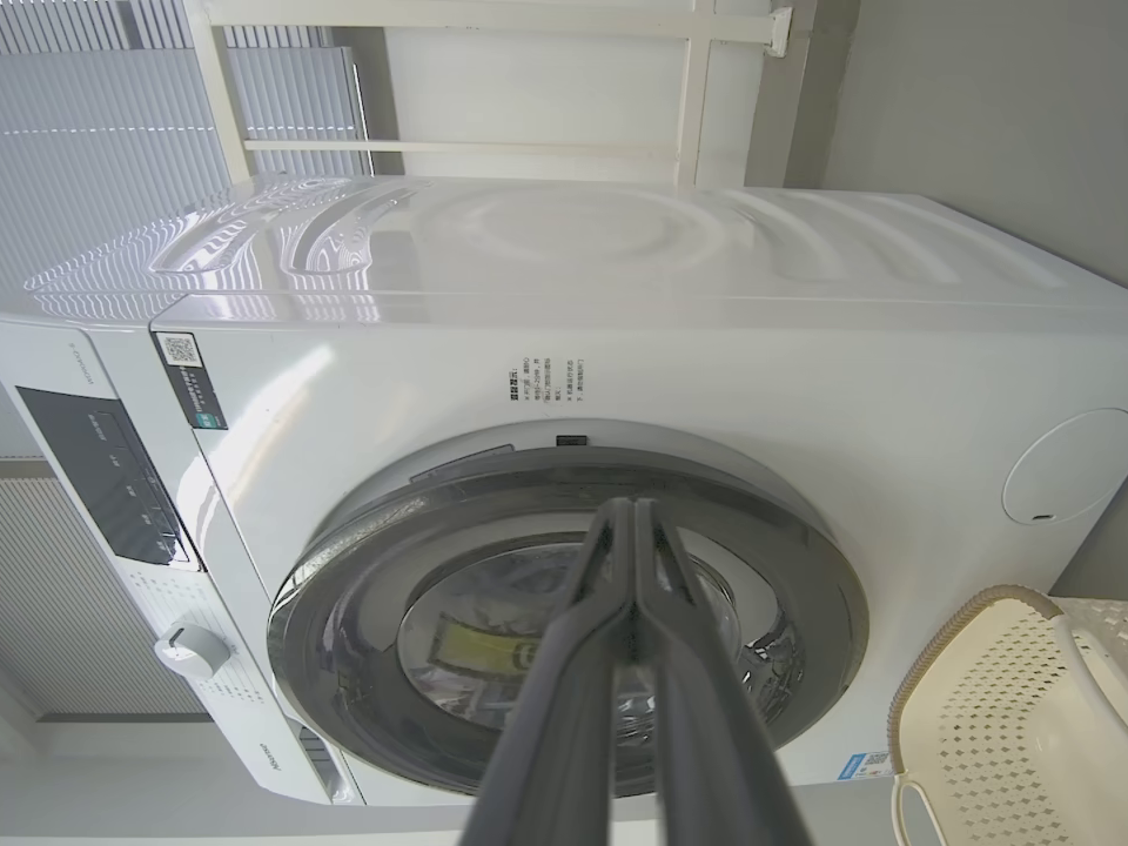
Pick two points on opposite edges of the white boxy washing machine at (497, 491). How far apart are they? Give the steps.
Actual size ≈ 75.2 cm
Opposite edges: (69, 491), (1114, 491)
Size in pixels = 1114 - 69 = 1045 px
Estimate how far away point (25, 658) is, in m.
1.272
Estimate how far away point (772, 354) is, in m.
0.348
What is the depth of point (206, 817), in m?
1.212
